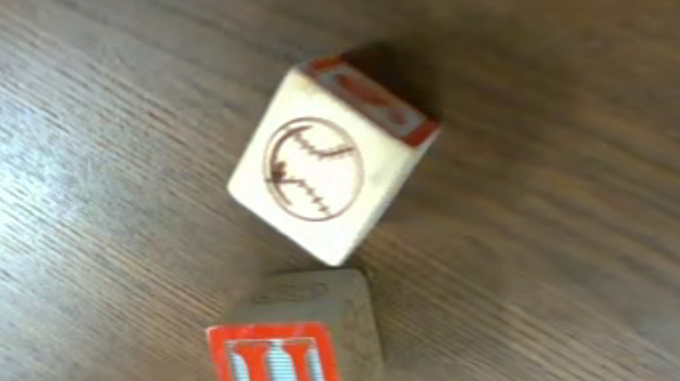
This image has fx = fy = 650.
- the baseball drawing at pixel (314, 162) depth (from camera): 13 cm
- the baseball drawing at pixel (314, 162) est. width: 2 cm
